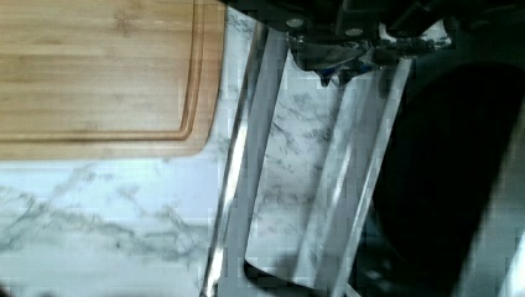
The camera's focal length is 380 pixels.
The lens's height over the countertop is 13.5 in.
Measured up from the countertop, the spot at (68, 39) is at 0.7 in.
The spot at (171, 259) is 0.0 in above the countertop.
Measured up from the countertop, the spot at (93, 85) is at 0.8 in.
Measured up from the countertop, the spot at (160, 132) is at 0.7 in.
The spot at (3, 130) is 0.8 in above the countertop.
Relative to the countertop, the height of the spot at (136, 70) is 0.7 in.
